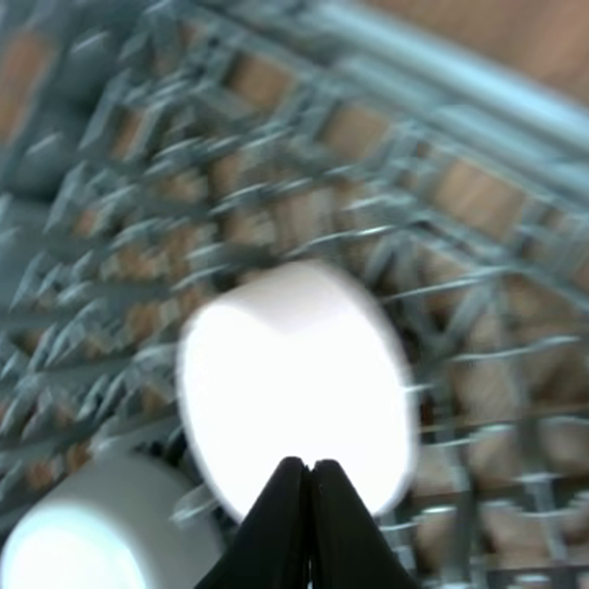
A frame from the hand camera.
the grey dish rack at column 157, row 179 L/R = left
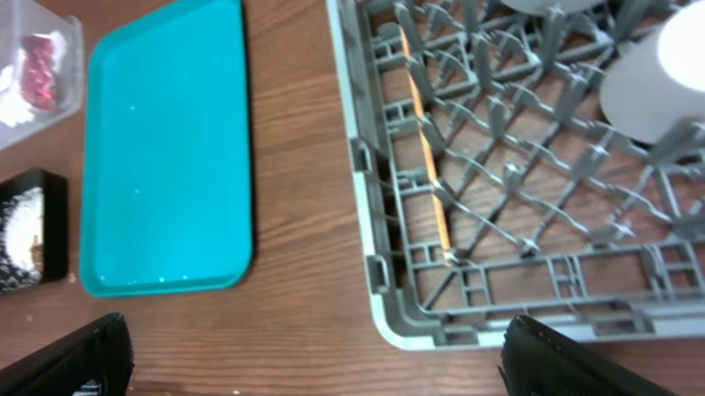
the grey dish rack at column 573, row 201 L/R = right
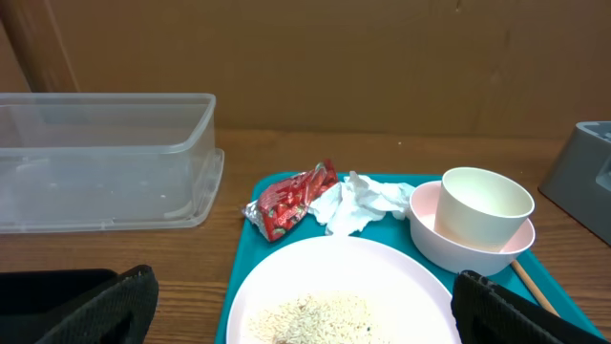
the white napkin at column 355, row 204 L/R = right
